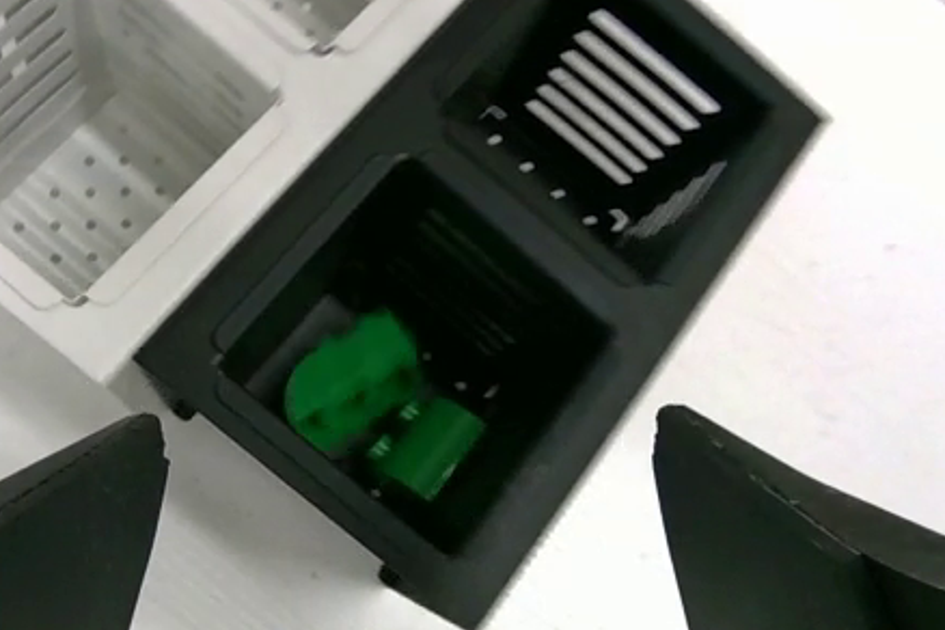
Assuming x increases rightward, does the white container @ (80, 96) have a larger x-coordinate than the image's centre pixel? -> no
Which side should I shove the white container @ (80, 96) from, right or left, so it slides out of the frame across the closer side edge? -> right
